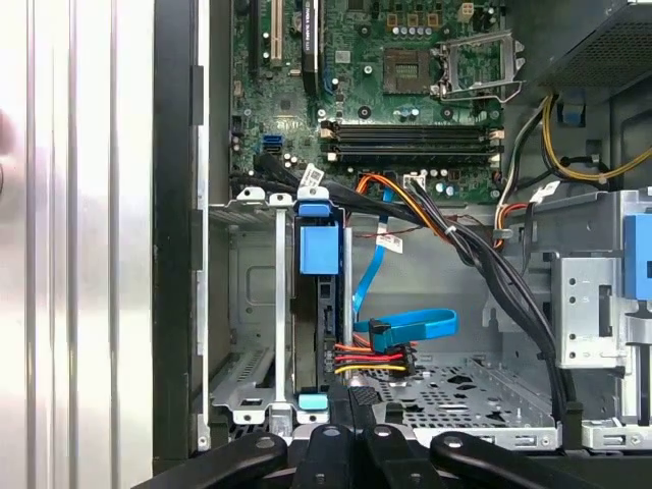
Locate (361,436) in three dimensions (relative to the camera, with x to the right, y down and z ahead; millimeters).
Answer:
(12, 60, 130)

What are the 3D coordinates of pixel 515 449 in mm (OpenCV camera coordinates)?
(102, 106, 212)

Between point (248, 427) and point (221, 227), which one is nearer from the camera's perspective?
point (248, 427)

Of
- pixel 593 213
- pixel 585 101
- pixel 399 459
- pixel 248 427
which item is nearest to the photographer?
pixel 399 459

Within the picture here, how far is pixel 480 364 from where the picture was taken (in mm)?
372

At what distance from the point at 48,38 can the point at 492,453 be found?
19.23 inches

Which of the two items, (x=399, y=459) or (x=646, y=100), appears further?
(x=646, y=100)

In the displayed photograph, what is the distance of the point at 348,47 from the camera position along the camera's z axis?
36.5cm

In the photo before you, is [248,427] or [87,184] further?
[87,184]

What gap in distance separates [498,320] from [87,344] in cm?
37.0

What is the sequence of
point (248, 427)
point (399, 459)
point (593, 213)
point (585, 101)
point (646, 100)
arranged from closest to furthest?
1. point (399, 459)
2. point (248, 427)
3. point (593, 213)
4. point (646, 100)
5. point (585, 101)

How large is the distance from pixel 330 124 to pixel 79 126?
0.791ft

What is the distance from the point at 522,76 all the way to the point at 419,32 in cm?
9.8

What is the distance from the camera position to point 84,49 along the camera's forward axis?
15.07 inches

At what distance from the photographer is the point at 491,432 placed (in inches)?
8.32

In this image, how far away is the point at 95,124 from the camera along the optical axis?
38.1 cm

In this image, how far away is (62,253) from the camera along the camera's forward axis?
37.9 centimetres

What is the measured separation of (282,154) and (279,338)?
0.193m

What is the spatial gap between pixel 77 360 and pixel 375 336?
1.043 feet

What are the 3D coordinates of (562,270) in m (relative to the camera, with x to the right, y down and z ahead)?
(0.130, 0.011, 0.218)

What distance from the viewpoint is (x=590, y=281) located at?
0.718ft

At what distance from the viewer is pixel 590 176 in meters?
0.321

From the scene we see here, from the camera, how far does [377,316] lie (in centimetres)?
38.2
